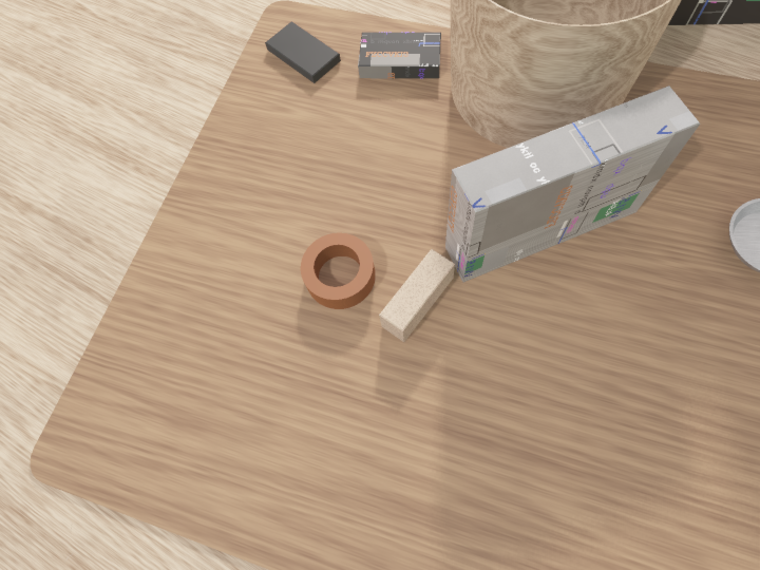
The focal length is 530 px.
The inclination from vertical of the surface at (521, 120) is 3°.
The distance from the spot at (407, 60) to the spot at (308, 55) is 0.086 m.
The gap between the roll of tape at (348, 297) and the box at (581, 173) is 0.053 m.
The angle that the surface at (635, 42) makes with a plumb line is 2°.
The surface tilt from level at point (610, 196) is 90°.
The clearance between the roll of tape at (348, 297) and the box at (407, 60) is 0.157 m.
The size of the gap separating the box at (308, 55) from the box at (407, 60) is 0.018 m.
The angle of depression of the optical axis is 67°.
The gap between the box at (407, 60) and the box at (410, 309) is 0.170 m.
